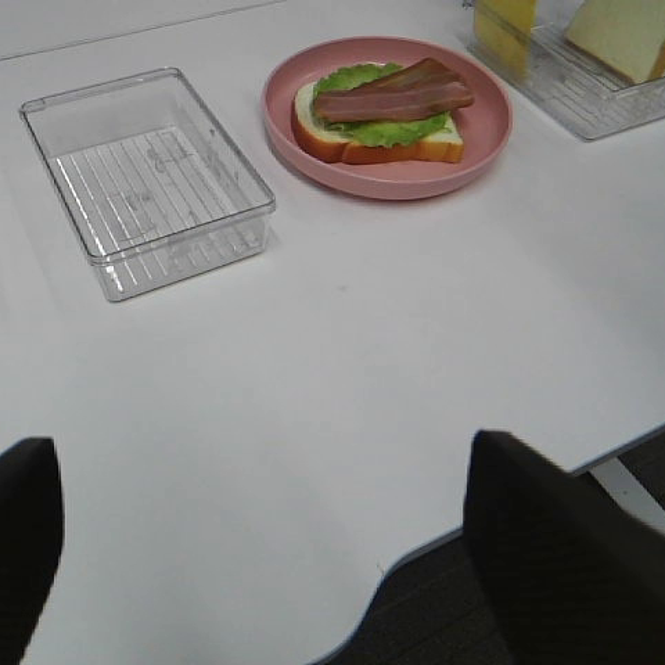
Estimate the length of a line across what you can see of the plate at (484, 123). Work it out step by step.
Physical span ≈ 20.3 cm
Opposite edges: (265, 117), (511, 117)
Span in the image = 511 - 265 = 246 px
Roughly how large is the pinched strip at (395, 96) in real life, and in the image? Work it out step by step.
Physical span ≈ 12.6 cm
Opposite edges: (322, 117), (461, 78)
Span in the image = √((461 - 322)² + (117 - 78)²) = 144 px
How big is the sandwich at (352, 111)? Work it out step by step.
Physical span ≈ 13.5 cm
Opposite edges: (291, 113), (453, 110)
Span in the image = √((453 - 291)² + (113 - 110)²) = 162 px
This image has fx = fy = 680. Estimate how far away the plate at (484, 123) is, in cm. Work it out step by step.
Distance = focal length · physical span / span in the image = 680 · 20.3 / 246 = 56.1 cm
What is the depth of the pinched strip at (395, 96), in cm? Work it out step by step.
Distance = focal length · physical span / span in the image = 680 · 12.6 / 144 = 59.5 cm
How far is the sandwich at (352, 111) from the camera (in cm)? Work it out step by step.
Distance = focal length · physical span / span in the image = 680 · 13.5 / 162 = 56.7 cm
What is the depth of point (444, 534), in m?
0.37
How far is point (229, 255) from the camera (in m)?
0.49
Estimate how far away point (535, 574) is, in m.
0.10
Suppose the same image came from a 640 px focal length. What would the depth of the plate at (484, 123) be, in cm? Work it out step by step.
Distance = focal length · physical span / span in the image = 640 · 20.3 / 246 = 52.8 cm
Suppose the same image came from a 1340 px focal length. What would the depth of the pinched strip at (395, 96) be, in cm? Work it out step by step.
Distance = focal length · physical span / span in the image = 1340 · 12.6 / 144 = 117.2 cm
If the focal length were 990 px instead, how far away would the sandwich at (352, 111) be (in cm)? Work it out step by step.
Distance = focal length · physical span / span in the image = 990 · 13.5 / 162 = 82.5 cm
